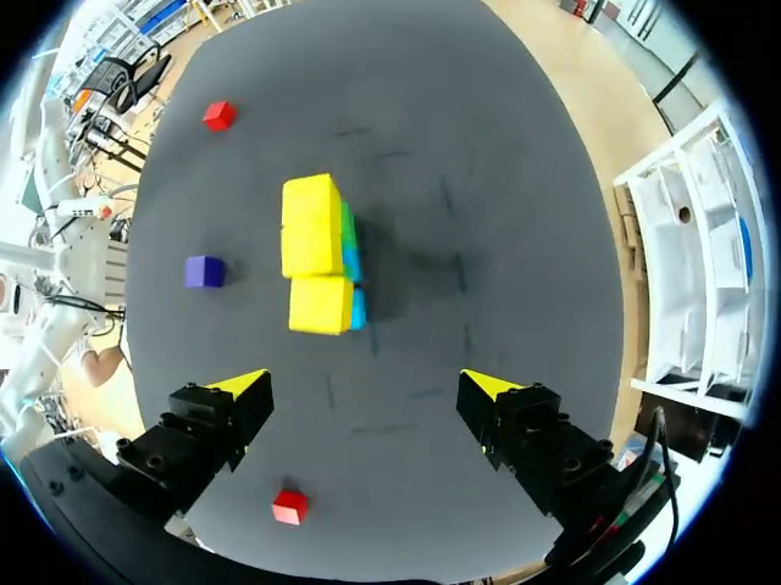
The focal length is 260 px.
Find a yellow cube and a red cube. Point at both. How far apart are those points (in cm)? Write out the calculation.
Yellow cube: pixel (321, 299), depth: about 14.0 cm
Red cube: pixel (221, 115), depth: about 23.7 cm
Difference in the image plane: about 28.4 cm
Depth difference = 23.7 - 14.0 = 9.7 cm
Straight-line distance = sqrt(difference in the image plane^2 + depth difference^2) = sqrt(28.4^2 + 9.7^2) = 30.0 cm
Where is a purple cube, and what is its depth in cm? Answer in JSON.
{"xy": [204, 271], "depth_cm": 21.4}
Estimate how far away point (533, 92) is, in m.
0.225
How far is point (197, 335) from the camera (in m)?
0.241
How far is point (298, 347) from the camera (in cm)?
22.8
